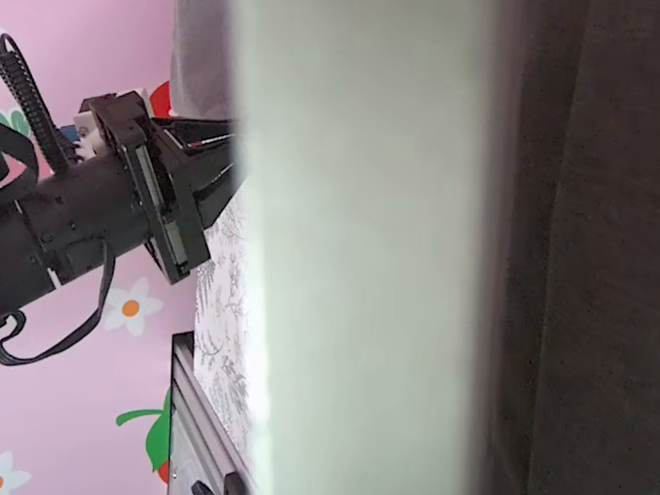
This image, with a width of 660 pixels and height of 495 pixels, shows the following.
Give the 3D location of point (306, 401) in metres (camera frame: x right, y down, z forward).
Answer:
(-0.002, 0.011, 0.053)

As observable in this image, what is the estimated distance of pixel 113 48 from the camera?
0.645m

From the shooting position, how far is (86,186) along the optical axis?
1.046 ft

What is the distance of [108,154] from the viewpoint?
32.6 centimetres

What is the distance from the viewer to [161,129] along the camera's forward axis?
337mm

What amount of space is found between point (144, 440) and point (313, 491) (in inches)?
31.56

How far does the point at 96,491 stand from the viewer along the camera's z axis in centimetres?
79.7

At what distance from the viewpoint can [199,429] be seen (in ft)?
2.312

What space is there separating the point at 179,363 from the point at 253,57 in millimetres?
752

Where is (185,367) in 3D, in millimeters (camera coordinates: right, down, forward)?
(-159, 120, 750)

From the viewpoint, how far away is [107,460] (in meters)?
0.791

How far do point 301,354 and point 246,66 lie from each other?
21 millimetres

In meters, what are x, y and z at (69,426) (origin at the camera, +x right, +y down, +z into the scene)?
(-0.285, 0.178, 0.756)

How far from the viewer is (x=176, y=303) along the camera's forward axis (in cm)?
76.7

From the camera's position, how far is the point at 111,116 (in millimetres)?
322
